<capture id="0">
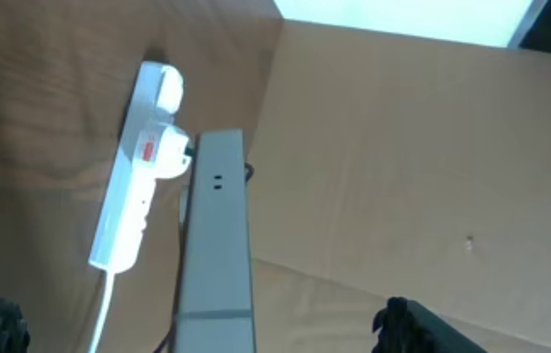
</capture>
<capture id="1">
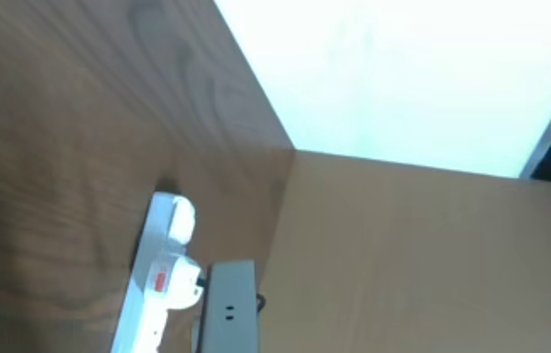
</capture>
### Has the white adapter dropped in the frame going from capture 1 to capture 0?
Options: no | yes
no

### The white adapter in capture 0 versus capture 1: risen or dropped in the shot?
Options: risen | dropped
risen

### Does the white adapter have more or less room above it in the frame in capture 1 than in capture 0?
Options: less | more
more

